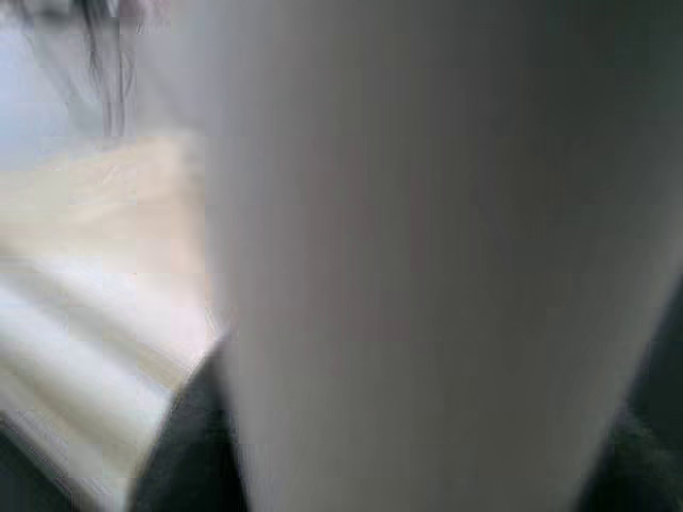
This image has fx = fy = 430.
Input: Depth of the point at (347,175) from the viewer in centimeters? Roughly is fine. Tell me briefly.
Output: Looks like 5 centimetres.
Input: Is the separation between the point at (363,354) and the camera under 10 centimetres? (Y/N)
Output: Y
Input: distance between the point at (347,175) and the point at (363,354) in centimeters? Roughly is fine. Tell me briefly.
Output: Best guess: 2 centimetres.
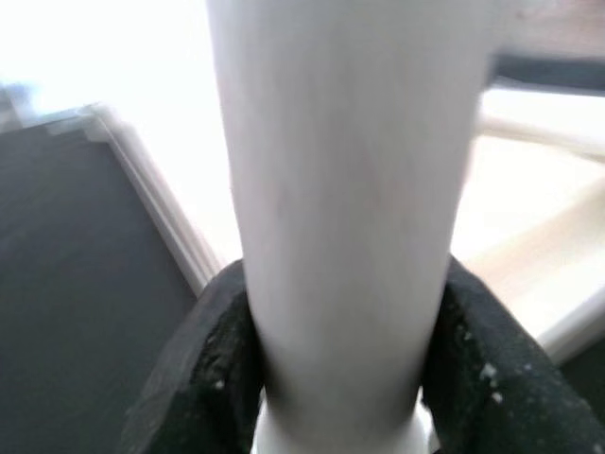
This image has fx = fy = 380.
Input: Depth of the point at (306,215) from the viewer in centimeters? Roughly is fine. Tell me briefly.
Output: Looks like 5 centimetres.
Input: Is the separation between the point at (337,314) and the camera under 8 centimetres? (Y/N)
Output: Y
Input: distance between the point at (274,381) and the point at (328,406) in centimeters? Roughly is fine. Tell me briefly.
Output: Best guess: 1 centimetre.
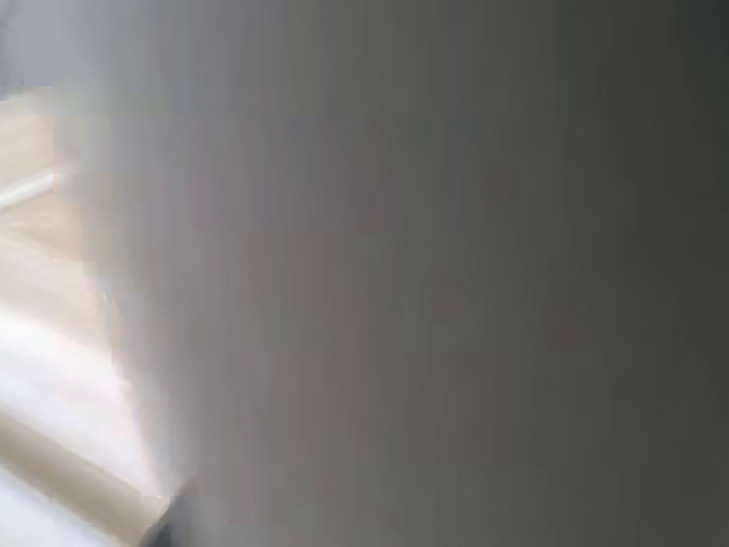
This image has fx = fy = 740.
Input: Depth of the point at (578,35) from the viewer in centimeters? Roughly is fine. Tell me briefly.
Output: Looks like 5 centimetres.
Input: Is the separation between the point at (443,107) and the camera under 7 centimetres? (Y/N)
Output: Y
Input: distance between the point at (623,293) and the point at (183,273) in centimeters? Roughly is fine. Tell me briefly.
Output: Best guess: 3 centimetres.
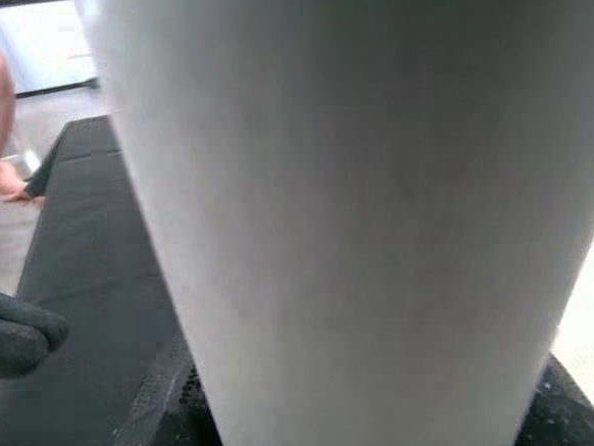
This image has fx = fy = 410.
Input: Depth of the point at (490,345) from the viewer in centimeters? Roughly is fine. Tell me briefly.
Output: Looks like 5 centimetres.
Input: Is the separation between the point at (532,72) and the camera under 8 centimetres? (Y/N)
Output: Y
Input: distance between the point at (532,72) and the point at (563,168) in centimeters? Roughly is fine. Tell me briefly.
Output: Best guess: 1 centimetre.
